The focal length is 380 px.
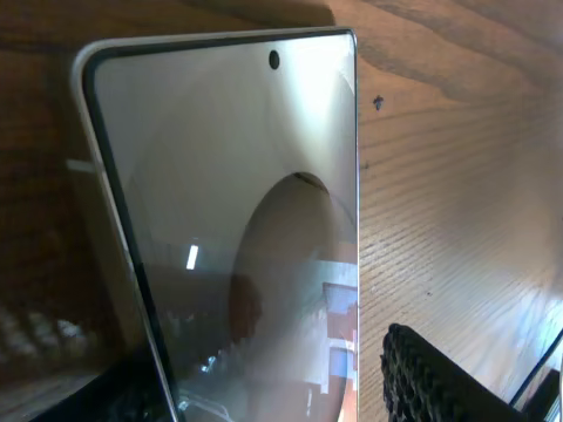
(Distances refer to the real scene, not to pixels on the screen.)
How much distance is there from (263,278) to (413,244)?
0.275ft

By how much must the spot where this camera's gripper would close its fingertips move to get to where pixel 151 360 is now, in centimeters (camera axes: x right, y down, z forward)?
(-2.7, -0.3, -1.7)

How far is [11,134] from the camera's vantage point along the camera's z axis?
0.204 feet

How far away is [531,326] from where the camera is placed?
0.370 metres

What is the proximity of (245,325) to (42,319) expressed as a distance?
5.0 centimetres

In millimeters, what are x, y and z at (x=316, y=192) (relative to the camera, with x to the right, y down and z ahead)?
(10, -5, 113)

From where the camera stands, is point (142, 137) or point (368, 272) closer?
point (142, 137)

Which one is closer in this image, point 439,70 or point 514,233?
point 439,70

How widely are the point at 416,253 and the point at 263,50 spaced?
0.386ft

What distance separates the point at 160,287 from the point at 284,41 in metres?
0.063

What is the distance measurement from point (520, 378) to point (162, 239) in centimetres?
45.8

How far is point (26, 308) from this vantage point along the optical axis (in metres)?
0.070

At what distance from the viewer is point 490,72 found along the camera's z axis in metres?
0.170

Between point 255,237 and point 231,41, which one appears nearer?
point 231,41

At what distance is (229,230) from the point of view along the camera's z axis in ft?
0.308

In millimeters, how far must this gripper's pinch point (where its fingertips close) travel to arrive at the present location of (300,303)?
27

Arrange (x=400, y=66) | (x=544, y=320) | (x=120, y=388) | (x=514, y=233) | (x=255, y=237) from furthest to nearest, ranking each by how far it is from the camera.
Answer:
(x=544, y=320) → (x=514, y=233) → (x=400, y=66) → (x=255, y=237) → (x=120, y=388)

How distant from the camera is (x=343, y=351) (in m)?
0.146

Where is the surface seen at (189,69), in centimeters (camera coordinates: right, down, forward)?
(-1.8, -2.8, 7.5)

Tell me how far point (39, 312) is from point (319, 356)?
0.093 metres

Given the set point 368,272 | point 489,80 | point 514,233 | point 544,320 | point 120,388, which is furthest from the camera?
point 544,320

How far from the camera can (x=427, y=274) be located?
18.1cm

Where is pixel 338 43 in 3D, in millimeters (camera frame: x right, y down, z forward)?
(15, -43, 98)

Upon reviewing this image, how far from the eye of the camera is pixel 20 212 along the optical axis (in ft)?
0.216

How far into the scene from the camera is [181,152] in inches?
3.12

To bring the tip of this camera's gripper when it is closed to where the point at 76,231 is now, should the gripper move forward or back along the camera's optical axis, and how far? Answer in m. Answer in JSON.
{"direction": "back", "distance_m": 0.022}

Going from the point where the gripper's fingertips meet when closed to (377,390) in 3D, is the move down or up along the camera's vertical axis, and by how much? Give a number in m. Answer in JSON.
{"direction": "down", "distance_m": 0.051}
